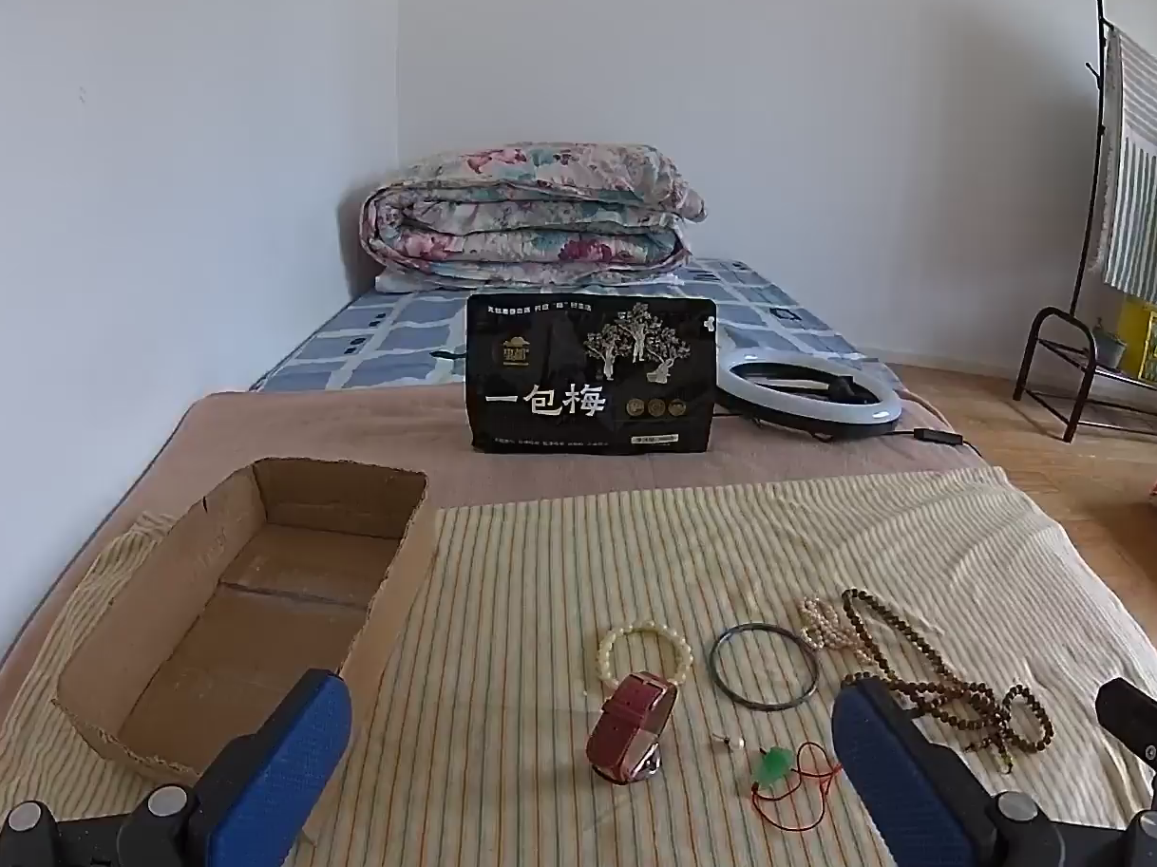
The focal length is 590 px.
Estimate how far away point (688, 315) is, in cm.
52.6
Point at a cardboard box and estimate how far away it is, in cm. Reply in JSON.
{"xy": [300, 567], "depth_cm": 39.9}
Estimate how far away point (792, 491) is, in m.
0.508
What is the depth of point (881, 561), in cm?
42.6
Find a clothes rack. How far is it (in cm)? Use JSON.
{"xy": [1055, 348], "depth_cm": 145.8}
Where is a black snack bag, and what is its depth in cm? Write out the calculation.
Position in the image: (570, 374)
Edges: (466, 373), (715, 373)
Apparent size = 715 - 466 = 249 px
Physical size ≈ 23.5 cm
Distance = focal length · physical size / apparent size = 590 · 23.5 / 249 = 55.7 cm
